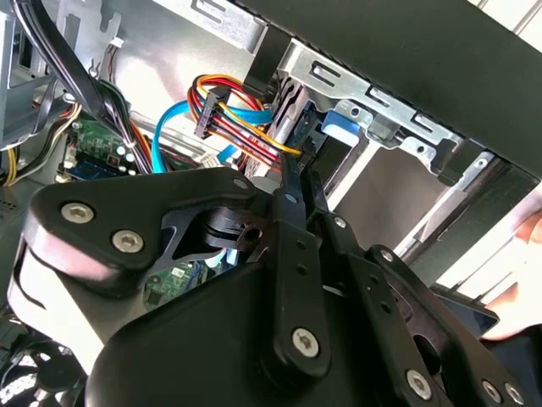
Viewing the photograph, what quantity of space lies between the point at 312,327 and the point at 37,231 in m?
0.06

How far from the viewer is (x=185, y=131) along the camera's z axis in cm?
31.5

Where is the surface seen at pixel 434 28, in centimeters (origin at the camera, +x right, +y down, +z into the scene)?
(5.6, -5.9, 11.3)

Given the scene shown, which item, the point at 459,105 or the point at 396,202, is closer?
the point at 459,105

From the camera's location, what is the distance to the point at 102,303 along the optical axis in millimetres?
69

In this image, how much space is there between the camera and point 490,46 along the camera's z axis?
0.12 m

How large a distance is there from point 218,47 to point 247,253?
221 mm

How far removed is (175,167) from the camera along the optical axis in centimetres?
27.5

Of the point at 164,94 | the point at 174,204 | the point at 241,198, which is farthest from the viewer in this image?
the point at 164,94

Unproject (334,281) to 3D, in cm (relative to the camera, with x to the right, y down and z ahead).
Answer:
(1.9, 2.4, 10.1)

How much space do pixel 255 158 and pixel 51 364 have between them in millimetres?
326

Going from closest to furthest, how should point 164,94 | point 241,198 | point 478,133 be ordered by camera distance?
point 241,198
point 478,133
point 164,94

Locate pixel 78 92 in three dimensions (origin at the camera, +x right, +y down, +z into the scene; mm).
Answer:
(-104, -59, 180)

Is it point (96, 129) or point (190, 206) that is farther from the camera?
point (96, 129)

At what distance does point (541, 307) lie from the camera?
0.42m

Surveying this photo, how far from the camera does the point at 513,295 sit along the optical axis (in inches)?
16.37

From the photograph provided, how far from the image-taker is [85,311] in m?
0.07

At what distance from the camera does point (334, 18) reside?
0.371ft

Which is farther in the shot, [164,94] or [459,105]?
[164,94]

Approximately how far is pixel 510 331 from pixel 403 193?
1.243 feet

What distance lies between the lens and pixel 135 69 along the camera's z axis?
0.946 feet

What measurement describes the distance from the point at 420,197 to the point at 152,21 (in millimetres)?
244

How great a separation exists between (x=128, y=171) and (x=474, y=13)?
0.933ft
